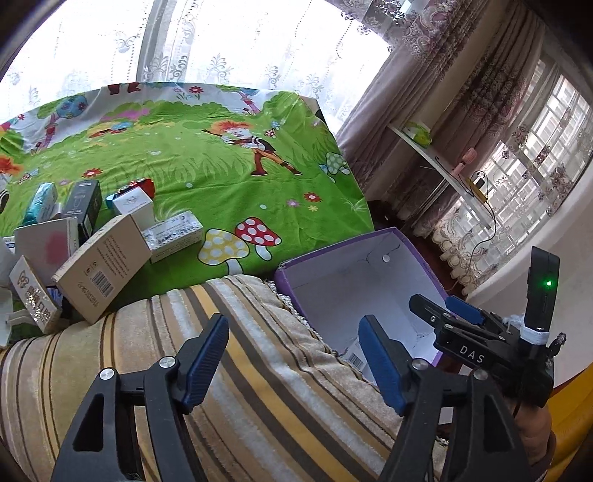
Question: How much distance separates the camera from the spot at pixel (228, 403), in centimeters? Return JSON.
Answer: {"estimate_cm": 10.2}

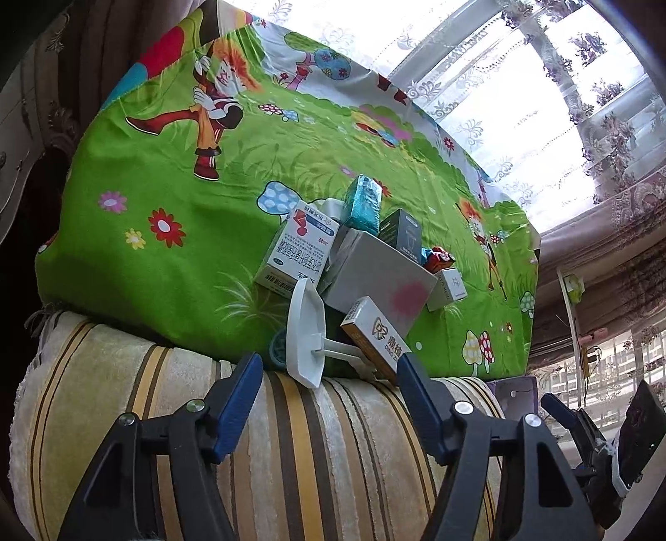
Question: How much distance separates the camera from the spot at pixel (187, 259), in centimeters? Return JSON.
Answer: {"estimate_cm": 17.6}

